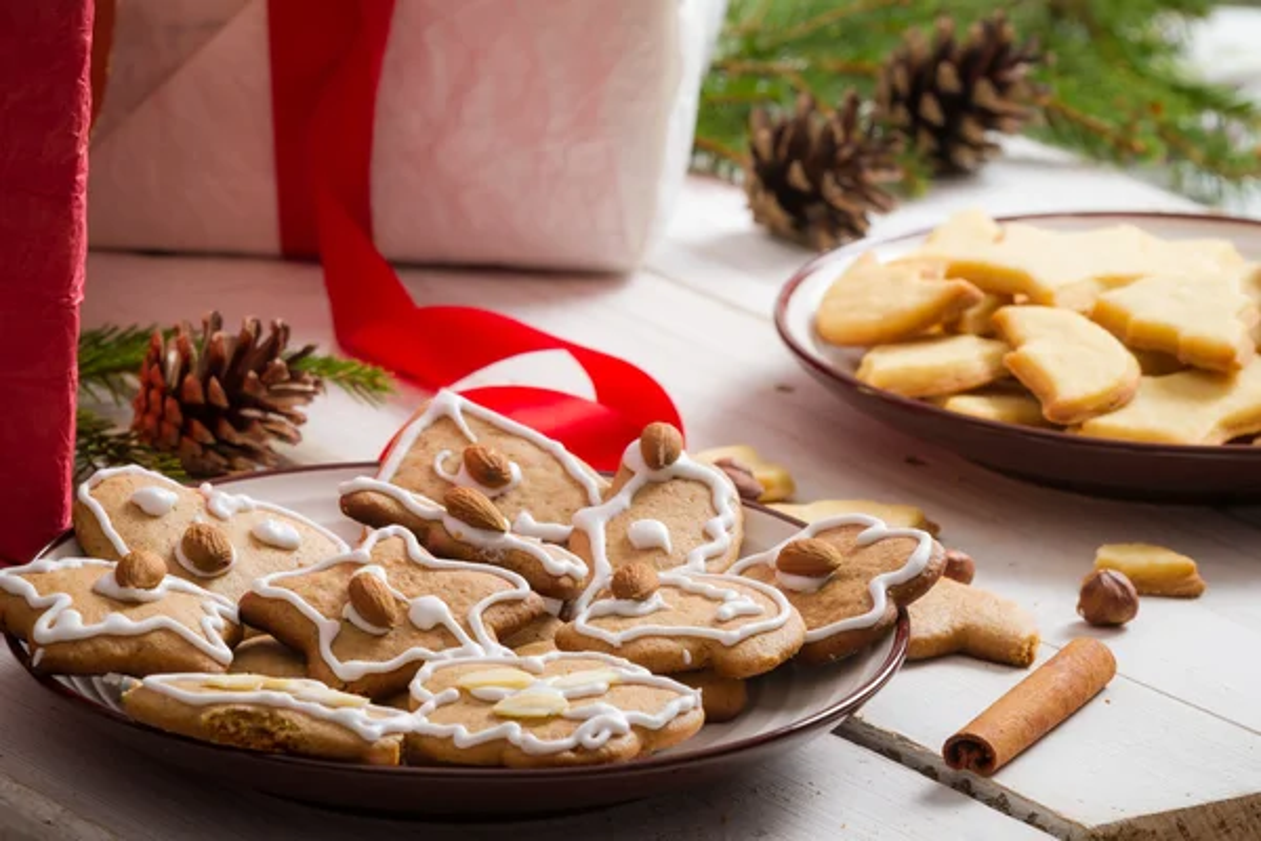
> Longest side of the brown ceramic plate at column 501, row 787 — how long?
7.3 inches
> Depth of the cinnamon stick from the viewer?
27.0 inches
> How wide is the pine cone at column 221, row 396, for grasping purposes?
1.8 inches
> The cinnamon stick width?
0.5 inches
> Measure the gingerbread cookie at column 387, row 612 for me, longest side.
2.8 inches
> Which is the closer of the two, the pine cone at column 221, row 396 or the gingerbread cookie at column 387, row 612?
The gingerbread cookie
